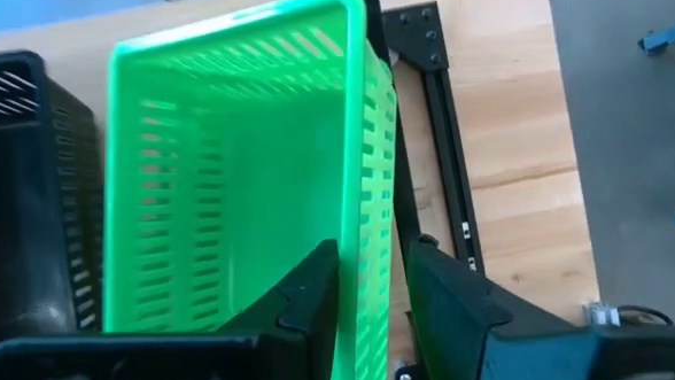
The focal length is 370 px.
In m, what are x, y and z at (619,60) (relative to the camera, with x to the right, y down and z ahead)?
(0.907, -0.417, 1.182)

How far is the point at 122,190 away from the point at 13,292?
13.0 cm

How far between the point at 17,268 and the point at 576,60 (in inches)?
56.46

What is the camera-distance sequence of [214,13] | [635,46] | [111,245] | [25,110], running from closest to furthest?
[111,245] < [25,110] < [214,13] < [635,46]

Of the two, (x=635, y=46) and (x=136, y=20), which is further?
(x=635, y=46)

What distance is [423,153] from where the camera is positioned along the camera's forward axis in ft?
1.175

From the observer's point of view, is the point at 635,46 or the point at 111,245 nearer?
the point at 111,245

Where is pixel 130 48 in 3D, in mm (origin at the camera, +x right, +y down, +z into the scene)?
(-83, -57, 149)

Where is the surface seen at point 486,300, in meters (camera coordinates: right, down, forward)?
(0.028, 0.021, 0.069)

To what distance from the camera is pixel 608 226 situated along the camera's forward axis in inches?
46.33

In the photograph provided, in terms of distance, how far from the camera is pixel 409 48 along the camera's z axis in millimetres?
345

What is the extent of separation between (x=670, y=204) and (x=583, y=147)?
33.7 cm

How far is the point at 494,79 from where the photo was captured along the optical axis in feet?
1.190

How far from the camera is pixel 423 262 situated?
9.0 cm

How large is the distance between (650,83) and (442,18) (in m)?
1.233

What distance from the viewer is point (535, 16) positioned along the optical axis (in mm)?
364

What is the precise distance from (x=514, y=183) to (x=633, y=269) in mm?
1152

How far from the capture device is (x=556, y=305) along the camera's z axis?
364 mm

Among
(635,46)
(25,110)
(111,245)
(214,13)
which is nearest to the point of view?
(111,245)

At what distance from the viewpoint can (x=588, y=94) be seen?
118.1 centimetres

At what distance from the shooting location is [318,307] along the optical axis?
0.066m

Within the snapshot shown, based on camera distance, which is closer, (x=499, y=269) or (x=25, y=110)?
(x=25, y=110)

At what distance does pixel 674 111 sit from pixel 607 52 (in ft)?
0.942
